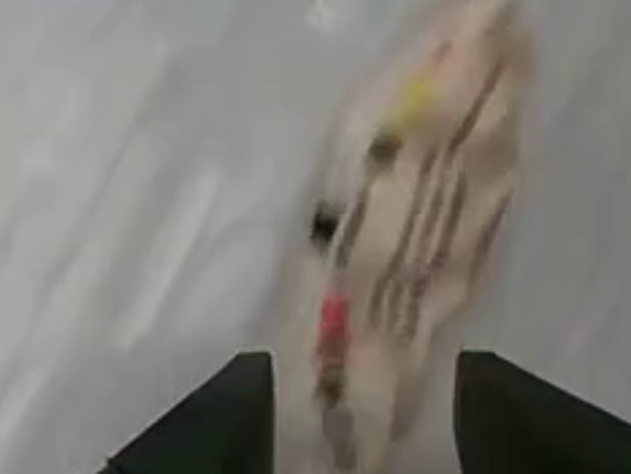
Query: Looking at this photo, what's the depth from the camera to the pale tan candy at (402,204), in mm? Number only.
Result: 137
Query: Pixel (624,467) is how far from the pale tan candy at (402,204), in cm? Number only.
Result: 6.8
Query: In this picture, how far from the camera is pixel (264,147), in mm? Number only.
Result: 135
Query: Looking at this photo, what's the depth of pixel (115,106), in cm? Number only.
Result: 13.2
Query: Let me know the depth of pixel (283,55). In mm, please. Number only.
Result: 138
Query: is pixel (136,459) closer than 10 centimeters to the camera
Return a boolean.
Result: true
